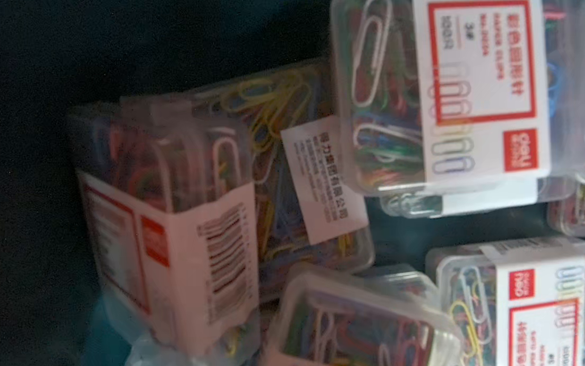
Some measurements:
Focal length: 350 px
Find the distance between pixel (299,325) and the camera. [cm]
Approximately 9.4 cm.

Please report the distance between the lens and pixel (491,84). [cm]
That's 8.9 cm.

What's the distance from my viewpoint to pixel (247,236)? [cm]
Close to 9.2 cm.

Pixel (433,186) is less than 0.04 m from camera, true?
no

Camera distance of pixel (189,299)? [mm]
I'd say 85 mm.

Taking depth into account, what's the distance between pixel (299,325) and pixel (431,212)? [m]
About 0.050 m.

